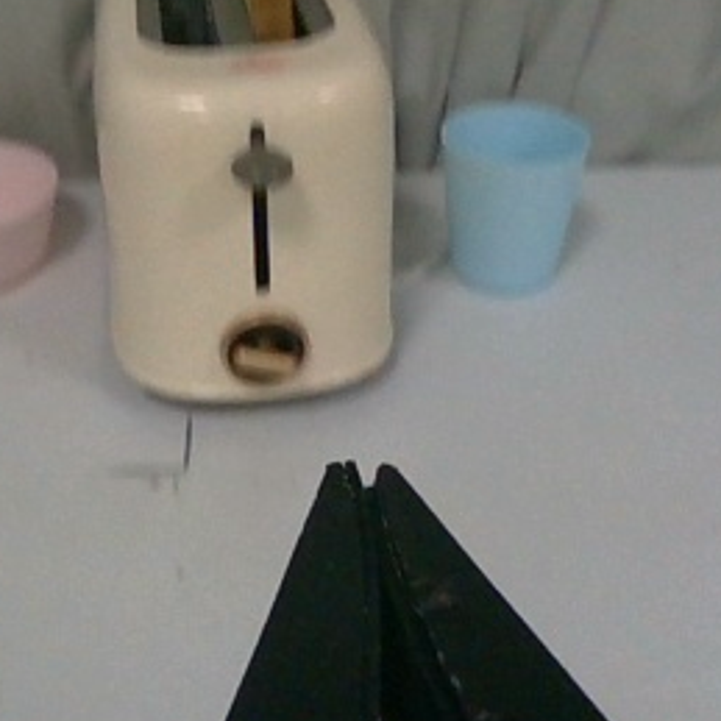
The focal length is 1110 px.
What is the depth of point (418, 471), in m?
0.477
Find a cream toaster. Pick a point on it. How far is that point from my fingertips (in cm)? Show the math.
Where the fingertips would meet: pixel (313, 485), depth ≈ 10.0 cm
Cream toaster: pixel (240, 146), depth ≈ 44.6 cm
Forward = object depth − fingertip depth = 44.6 − 10.0 = 34.6 cm
Right of the fingertips ≈ -0.2 cm
Down from the fingertips ≈ -5.9 cm
Distance = √(forward² + right² + down²) = √(34.6² + (-0.2)² + (-5.9)²) = 35.1 cm
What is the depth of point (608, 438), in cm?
49.5
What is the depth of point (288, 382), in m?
0.497
